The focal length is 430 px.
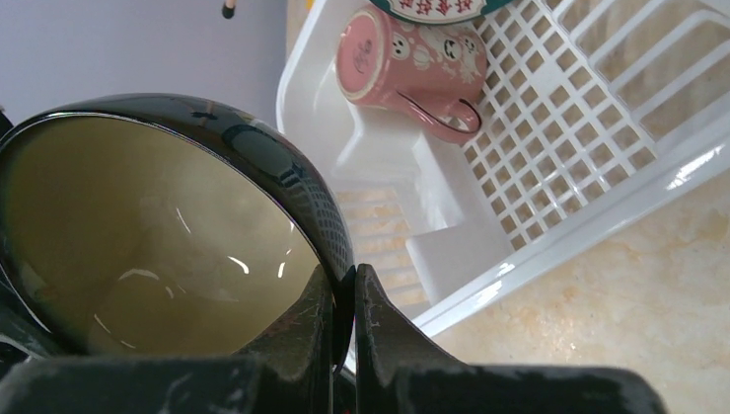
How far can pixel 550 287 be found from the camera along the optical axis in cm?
36.7

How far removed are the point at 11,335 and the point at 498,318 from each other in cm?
37.1

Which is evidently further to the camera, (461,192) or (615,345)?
(461,192)

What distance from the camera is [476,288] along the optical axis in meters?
0.249

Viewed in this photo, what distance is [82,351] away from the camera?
161 mm

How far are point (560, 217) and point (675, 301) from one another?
0.095 m

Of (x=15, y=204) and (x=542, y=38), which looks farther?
(x=542, y=38)

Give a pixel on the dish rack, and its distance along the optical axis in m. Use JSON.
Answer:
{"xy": [572, 219], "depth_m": 0.201}

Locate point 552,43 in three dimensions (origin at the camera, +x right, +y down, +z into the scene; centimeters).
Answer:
(15.3, -13.2, 34.8)

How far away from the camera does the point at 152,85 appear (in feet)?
2.417

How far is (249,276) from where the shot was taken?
6.74 inches

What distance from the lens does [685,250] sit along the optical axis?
0.285 meters

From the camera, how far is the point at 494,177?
399mm

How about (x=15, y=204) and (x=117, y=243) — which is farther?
(x=117, y=243)

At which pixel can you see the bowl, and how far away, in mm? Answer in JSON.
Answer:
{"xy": [158, 239], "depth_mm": 168}

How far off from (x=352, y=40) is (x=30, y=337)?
320mm

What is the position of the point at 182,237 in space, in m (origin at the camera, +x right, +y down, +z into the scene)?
(-0.074, 0.012, 0.170)

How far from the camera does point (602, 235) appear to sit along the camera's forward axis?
0.624ft

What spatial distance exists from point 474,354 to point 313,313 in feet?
1.269
